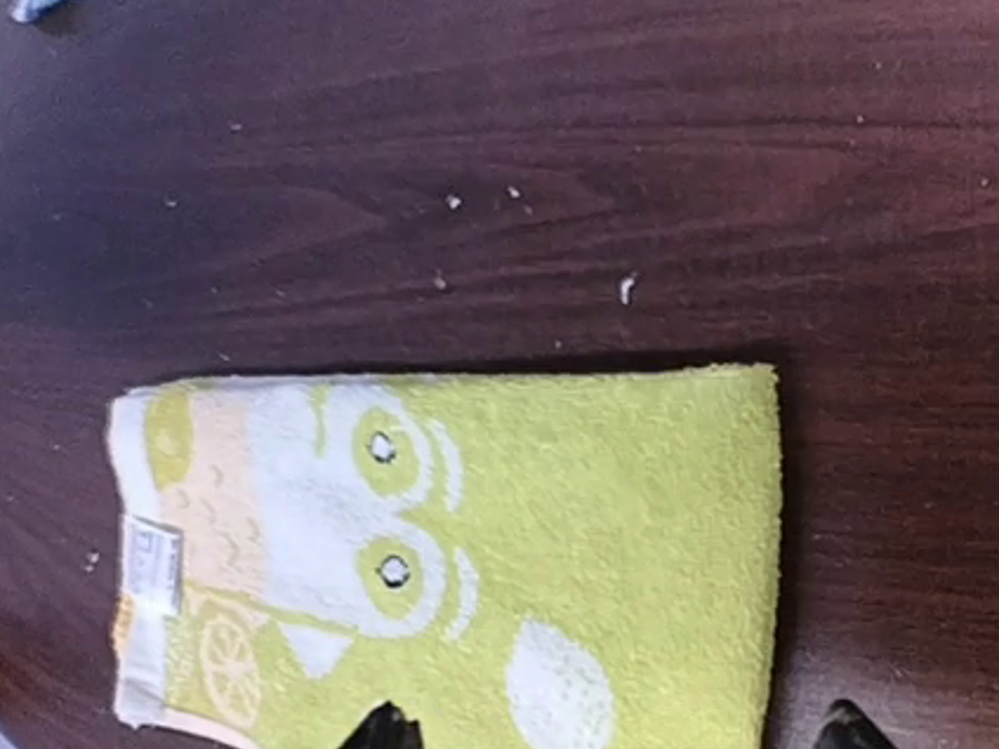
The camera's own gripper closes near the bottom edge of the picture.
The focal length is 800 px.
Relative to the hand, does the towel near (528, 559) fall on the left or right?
Pretty sure it's left.
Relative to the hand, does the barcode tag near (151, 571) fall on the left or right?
Pretty sure it's left.
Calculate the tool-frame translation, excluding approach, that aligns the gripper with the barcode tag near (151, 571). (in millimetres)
Go 164 mm left and 96 mm down.
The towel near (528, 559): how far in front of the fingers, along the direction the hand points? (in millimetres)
Estimated 90 mm.
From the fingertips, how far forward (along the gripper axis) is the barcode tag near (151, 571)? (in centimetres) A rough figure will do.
That'd be 13 cm.
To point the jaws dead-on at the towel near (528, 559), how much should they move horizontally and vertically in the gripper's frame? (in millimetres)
Move the gripper 20 mm left and 46 mm down.
